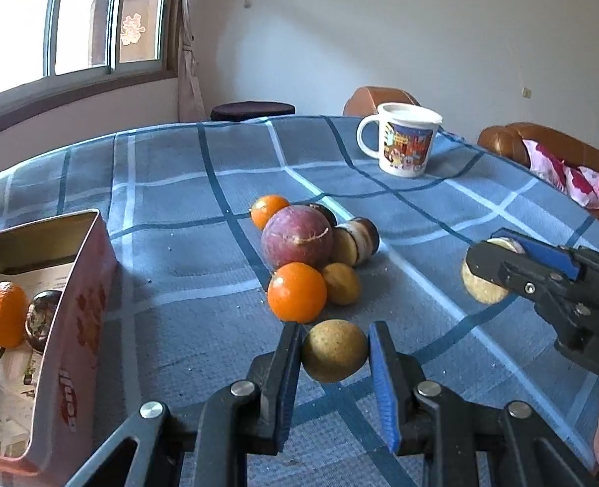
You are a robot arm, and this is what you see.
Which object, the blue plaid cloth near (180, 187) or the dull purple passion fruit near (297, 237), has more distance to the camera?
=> The blue plaid cloth
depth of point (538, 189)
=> 31.9 cm
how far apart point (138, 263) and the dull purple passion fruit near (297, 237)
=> 13.5 cm
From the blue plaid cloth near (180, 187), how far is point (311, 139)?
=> 21.4 cm
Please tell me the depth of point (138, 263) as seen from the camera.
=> 22.6 cm
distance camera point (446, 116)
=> 225.3 cm
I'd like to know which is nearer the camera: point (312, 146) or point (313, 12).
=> Point (312, 146)
